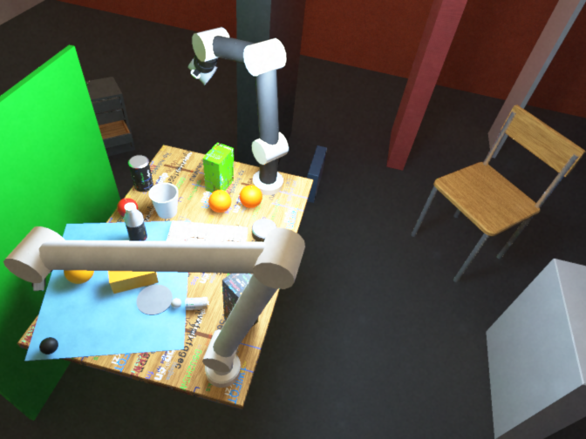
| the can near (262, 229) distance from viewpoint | 141 cm |
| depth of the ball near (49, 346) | 108 cm |
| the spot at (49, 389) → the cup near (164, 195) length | 109 cm |
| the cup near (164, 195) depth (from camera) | 146 cm |
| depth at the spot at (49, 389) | 184 cm |
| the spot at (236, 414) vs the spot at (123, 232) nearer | the spot at (123, 232) |
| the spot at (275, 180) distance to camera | 156 cm |
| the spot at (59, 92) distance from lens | 146 cm |
